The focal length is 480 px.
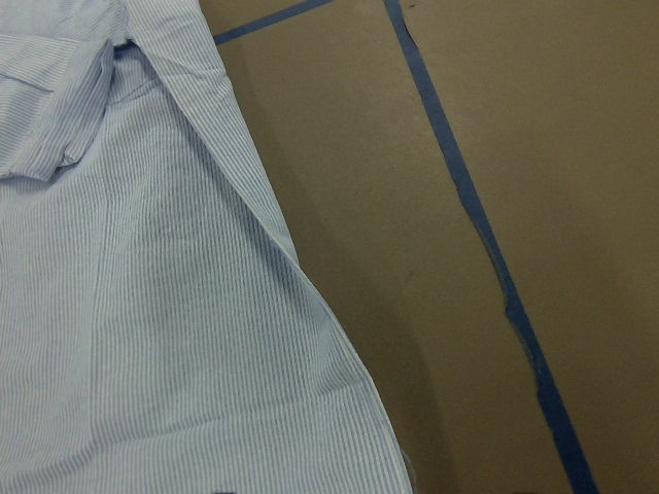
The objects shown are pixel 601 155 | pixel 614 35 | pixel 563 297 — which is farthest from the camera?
pixel 614 35

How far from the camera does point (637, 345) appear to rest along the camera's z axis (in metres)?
0.219

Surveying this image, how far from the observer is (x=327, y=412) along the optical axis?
0.764 ft

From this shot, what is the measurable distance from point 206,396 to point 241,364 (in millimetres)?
25

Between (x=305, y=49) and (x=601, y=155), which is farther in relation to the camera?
(x=305, y=49)

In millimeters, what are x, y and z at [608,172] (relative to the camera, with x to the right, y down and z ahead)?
(147, -39, 251)

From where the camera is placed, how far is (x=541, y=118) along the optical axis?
272 mm

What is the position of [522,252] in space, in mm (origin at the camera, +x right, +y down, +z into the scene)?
(99, 4, 246)

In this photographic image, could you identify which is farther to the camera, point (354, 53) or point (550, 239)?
point (354, 53)

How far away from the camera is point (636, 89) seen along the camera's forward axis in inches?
10.43

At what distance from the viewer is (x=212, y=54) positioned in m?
0.335

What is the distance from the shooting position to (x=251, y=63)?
0.340 metres

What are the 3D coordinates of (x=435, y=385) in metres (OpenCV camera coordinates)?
(0.051, 0.068, 0.232)

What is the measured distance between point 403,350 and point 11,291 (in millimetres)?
255

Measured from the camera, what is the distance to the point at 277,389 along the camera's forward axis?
9.76 inches

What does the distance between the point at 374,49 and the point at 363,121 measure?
0.058 meters

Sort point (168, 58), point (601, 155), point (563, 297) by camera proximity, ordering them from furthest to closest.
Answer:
point (168, 58)
point (601, 155)
point (563, 297)

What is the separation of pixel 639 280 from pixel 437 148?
0.125 m

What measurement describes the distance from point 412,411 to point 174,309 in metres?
0.146

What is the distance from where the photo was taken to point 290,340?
25.6 cm

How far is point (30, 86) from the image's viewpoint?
14.45 inches

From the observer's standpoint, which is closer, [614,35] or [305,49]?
[614,35]

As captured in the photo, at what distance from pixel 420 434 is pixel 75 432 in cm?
18.6
